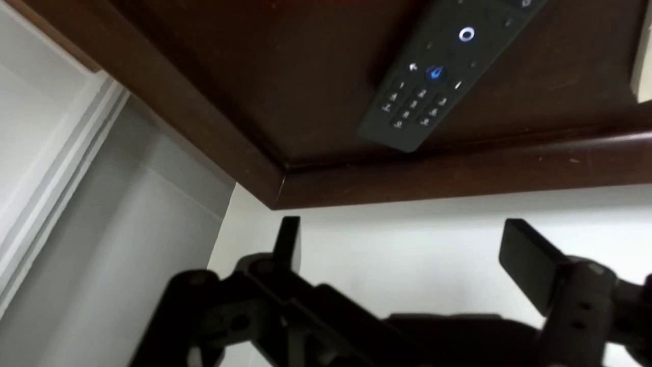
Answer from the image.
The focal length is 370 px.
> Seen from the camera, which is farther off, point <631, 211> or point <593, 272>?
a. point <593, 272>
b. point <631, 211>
b. point <631, 211>
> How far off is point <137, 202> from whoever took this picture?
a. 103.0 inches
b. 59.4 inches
b. 59.4 inches
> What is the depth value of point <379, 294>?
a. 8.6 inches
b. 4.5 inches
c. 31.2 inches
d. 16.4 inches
d. 16.4 inches
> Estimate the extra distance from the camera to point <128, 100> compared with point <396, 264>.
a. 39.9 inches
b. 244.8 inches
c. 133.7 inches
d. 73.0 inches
a. 39.9 inches
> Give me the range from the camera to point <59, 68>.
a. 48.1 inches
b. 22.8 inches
a. 48.1 inches
